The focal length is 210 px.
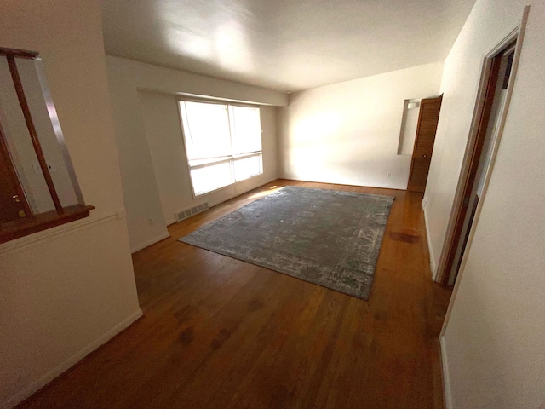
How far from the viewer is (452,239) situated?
1.76m

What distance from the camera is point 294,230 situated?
3.04 m

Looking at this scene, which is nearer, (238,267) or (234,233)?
(238,267)

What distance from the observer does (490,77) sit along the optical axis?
139cm

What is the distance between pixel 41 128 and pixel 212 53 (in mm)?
1893

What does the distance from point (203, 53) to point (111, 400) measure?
325 centimetres

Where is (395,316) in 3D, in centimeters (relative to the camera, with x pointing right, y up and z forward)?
(97, -89, 162)

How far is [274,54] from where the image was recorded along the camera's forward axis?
2674mm

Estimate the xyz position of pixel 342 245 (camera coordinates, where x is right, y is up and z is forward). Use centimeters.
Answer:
(89, -52, 259)

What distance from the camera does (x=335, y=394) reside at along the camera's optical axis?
3.83ft

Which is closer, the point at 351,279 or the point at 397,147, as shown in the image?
the point at 351,279

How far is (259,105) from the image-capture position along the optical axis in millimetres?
5168

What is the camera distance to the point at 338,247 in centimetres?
256

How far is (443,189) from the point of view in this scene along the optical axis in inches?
87.6

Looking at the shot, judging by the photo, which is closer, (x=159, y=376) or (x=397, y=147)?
(x=159, y=376)

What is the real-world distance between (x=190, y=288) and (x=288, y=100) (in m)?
5.27

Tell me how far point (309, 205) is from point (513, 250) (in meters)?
3.25

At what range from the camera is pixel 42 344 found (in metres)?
1.23

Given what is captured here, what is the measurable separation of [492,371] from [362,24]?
275 centimetres

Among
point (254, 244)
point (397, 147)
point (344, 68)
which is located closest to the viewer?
point (254, 244)

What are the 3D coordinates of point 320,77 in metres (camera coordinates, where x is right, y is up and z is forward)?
(0.98, 2.57, 4.17)

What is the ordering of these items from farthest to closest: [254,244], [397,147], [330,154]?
1. [330,154]
2. [397,147]
3. [254,244]

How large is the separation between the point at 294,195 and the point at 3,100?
4.04 metres
